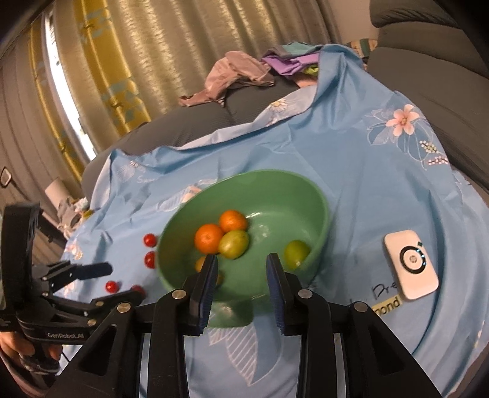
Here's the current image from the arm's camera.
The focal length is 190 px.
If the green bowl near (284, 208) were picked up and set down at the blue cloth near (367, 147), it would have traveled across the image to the right.
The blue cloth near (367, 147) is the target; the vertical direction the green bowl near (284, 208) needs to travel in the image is up.
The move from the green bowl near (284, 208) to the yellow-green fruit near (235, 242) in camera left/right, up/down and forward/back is 2.8 in left, 1.8 in down and 1.1 in back.
